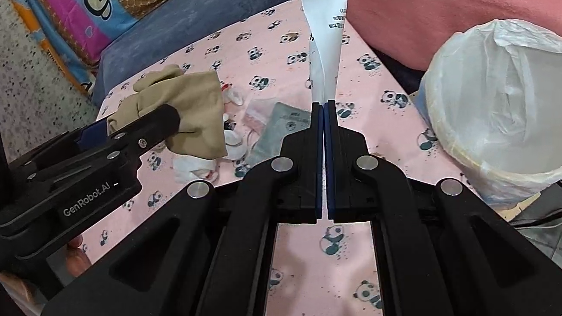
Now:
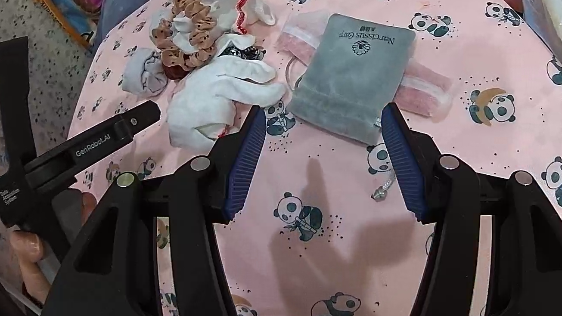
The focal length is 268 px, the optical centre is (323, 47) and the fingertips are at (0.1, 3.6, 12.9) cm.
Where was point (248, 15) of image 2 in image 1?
[224, 97]
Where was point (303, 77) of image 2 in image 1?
[256, 143]
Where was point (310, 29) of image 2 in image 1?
[262, 112]
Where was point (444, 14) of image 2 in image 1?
[351, 101]
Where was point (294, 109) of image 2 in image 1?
[250, 162]
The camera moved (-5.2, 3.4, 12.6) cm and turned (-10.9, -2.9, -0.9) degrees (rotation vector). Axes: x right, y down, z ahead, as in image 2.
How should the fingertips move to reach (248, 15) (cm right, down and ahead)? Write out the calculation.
Match in image 1: (224, 97)
Lens distortion: too large to triangulate
Depth ≈ 24.6 cm
Right of the camera ≈ -7.1 cm
Down from the camera ≈ -3.1 cm
From the fingertips = (right, down, depth) − fingertips = (-7.1, -3.1, 24.6) − (0.1, 3.6, 12.9) = (-7.2, -6.7, 11.7) cm
Would the fingertips close on that exact spot? no
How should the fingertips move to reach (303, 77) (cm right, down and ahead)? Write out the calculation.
Match in image 1: (256, 143)
Lens distortion: too large to triangulate
Depth ≈ 20.3 cm
Right of the camera = (x − centre x) × depth ÷ focal length = (303 − 323) × 20.3 ÷ 268 = -1.5 cm
Down from the camera = (y − centre y) × depth ÷ focal length = (77 − 47) × 20.3 ÷ 268 = 2.3 cm
From the fingertips = (right, down, depth) − fingertips = (-1.5, 2.3, 20.3) − (0.1, 3.6, 12.9) = (-1.6, -1.3, 7.4) cm
Would the fingertips close on that exact spot? no
